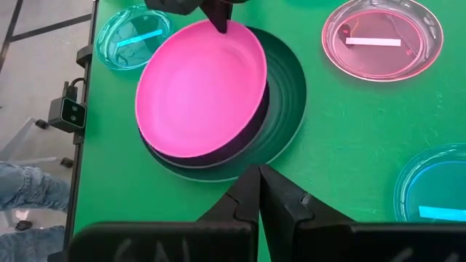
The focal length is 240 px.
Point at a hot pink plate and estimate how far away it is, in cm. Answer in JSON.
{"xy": [201, 86], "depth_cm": 33.3}
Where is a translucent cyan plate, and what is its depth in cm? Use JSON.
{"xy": [431, 182], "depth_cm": 26.8}
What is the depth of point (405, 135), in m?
0.293
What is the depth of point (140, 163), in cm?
35.1
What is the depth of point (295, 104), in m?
0.305
